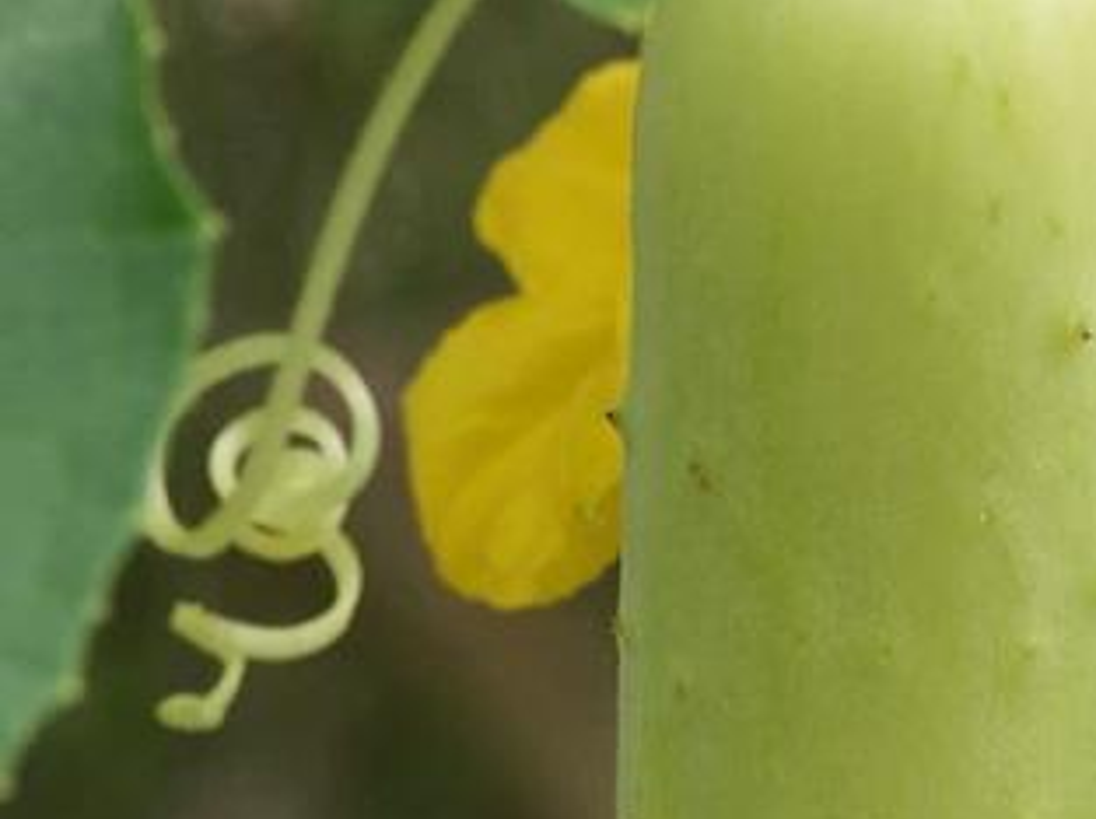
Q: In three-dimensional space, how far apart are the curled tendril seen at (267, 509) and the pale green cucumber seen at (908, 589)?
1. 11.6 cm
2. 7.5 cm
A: 2
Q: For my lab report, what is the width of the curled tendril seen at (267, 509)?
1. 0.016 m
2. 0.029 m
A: 1
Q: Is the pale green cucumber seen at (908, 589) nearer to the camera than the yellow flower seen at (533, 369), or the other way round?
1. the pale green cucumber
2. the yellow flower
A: 1
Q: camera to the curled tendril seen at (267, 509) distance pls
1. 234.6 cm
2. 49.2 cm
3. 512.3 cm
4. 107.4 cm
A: 2
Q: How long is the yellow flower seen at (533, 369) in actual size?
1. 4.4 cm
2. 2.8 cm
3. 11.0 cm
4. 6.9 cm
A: 1
